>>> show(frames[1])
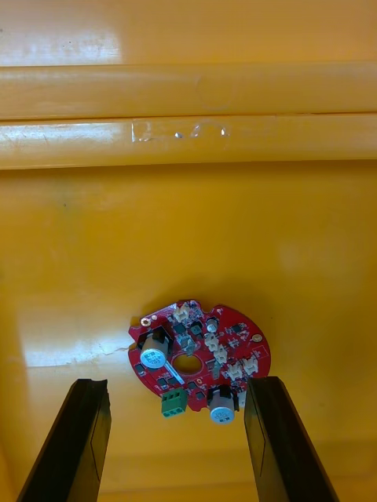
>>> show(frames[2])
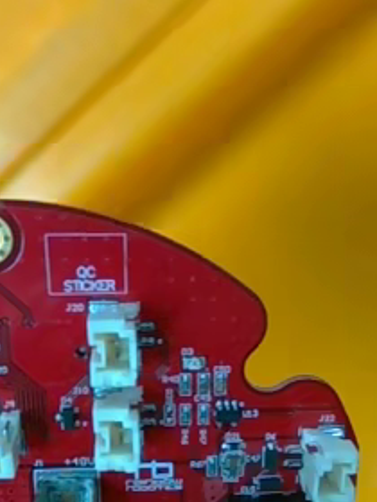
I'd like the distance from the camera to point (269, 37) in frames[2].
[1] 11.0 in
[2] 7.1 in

[2]

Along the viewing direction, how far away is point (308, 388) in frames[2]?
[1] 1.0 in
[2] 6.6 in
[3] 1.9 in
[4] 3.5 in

[4]

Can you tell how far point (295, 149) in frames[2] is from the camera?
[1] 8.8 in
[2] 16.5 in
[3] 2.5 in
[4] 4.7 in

[1]

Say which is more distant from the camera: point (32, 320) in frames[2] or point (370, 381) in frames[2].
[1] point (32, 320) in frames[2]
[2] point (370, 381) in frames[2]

[2]

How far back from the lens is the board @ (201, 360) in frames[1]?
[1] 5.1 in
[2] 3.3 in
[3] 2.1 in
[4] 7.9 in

[4]

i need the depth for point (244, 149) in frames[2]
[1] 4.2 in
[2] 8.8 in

[2]

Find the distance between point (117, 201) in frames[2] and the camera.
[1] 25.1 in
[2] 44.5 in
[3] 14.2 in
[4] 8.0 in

[4]

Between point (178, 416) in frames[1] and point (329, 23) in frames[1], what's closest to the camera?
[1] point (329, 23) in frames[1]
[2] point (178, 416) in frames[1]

[1]

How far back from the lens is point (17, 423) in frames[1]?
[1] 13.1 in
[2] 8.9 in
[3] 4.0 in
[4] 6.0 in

[2]

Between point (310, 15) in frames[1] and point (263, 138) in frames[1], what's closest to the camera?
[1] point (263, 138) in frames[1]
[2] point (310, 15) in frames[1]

[1]

